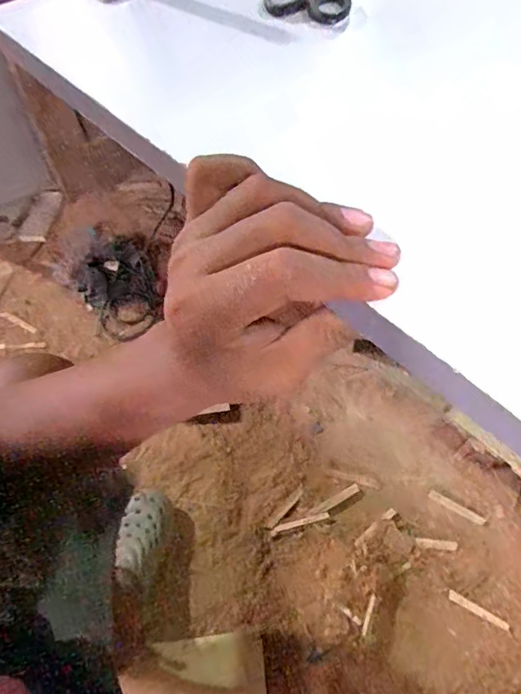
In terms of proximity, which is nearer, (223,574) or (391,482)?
(223,574)

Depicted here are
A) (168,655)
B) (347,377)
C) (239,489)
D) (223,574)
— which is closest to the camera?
(168,655)

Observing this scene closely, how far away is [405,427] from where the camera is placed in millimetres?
1030

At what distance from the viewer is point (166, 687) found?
2.512 feet

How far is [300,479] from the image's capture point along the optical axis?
979 mm

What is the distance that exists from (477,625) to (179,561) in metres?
0.502

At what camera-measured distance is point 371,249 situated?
219 mm

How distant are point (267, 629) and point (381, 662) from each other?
18.3cm

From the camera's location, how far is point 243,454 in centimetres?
101.2

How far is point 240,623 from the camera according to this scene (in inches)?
32.20

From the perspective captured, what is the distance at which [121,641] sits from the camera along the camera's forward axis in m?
0.772

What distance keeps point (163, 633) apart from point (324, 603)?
0.852 ft

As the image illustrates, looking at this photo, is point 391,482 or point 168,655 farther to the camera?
point 391,482

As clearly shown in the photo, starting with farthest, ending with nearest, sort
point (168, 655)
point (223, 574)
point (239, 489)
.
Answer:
point (239, 489) → point (223, 574) → point (168, 655)

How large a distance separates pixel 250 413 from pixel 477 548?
19.22 inches

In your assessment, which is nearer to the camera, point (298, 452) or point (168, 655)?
point (168, 655)

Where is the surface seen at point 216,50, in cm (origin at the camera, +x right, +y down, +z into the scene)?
(-4.8, -32.3, 55.8)

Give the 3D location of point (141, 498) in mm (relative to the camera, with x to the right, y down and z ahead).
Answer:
(-205, 265, 884)

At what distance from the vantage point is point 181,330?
0.218 meters

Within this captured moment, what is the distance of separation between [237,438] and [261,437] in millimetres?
49

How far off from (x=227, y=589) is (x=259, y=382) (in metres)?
0.715

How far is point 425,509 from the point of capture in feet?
3.083

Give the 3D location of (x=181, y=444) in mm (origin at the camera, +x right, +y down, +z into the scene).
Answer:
(-158, 198, 1027)
